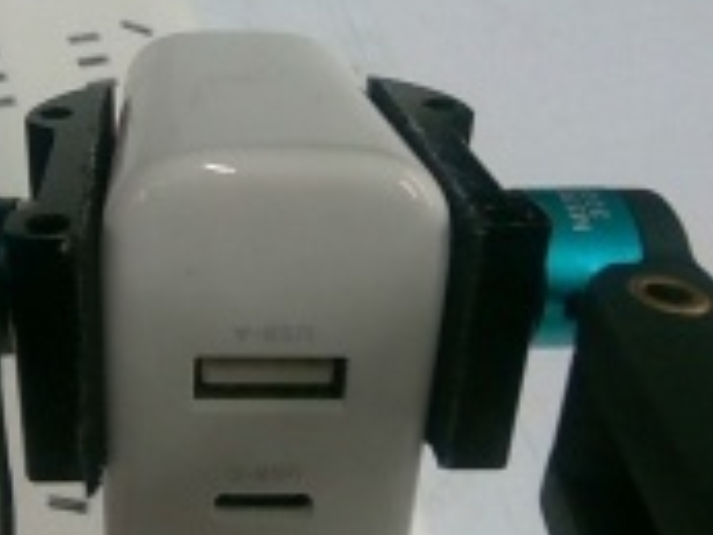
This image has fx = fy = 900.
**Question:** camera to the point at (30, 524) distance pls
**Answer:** 155 millimeters.

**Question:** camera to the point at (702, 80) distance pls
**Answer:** 361 millimeters.

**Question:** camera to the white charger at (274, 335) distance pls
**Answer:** 87 millimeters.

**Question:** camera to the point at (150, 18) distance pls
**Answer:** 209 millimeters.

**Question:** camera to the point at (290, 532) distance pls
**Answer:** 97 millimeters.

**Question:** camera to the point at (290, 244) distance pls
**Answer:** 84 millimeters.

